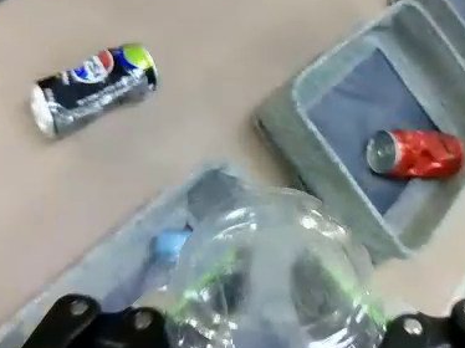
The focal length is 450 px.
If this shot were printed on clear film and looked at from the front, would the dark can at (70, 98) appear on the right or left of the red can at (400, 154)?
left
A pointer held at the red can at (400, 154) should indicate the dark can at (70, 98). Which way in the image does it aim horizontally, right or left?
left
